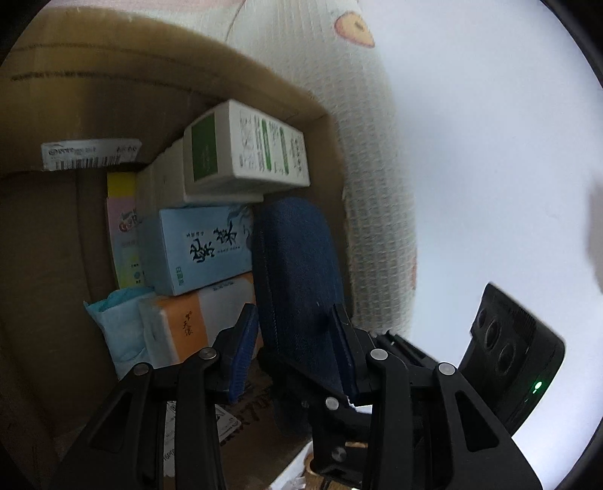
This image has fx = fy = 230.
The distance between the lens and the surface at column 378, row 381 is 7 cm.
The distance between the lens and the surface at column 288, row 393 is 11 cm.
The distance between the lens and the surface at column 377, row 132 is 18 cm.
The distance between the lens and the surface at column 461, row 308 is 32 cm.
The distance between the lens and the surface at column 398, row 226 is 20 cm.
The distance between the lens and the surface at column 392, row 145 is 19 cm.
